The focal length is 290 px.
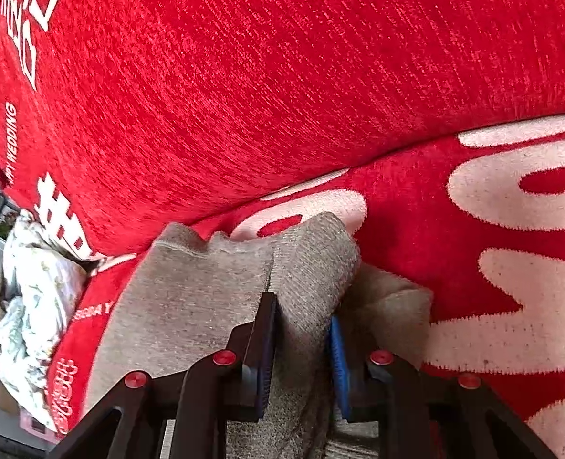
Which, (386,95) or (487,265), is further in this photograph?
(386,95)

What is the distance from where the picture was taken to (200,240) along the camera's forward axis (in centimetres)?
23.6

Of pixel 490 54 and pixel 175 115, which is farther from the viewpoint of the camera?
pixel 175 115

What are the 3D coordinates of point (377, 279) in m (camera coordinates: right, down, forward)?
(0.044, 0.024, 0.132)

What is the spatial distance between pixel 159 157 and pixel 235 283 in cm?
12.6

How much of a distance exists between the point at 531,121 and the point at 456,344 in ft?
0.484

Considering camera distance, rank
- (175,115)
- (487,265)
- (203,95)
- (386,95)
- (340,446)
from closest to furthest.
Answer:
(340,446)
(487,265)
(386,95)
(203,95)
(175,115)

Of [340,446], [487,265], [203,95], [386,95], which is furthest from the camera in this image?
[203,95]

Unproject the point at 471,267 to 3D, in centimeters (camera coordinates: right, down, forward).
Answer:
(8.6, 1.8, 11.4)

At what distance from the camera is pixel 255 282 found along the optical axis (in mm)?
153

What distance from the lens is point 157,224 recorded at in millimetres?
339

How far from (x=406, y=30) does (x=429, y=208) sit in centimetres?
9.6

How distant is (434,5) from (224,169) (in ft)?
0.578

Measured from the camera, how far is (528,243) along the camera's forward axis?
0.098 metres

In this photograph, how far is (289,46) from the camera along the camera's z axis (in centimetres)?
12.0

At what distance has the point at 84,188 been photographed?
31.2 cm

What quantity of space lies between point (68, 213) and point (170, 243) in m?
0.439

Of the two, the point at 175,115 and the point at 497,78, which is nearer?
the point at 497,78

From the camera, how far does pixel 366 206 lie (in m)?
0.185

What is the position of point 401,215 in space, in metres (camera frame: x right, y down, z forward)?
(0.069, -0.008, 0.161)

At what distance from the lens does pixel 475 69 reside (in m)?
0.099

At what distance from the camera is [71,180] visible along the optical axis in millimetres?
329

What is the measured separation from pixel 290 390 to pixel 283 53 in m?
0.146
